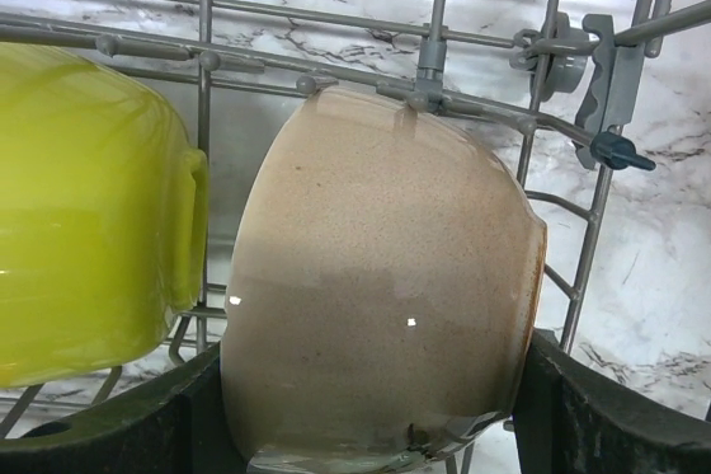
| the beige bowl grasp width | 6.9 centimeters |
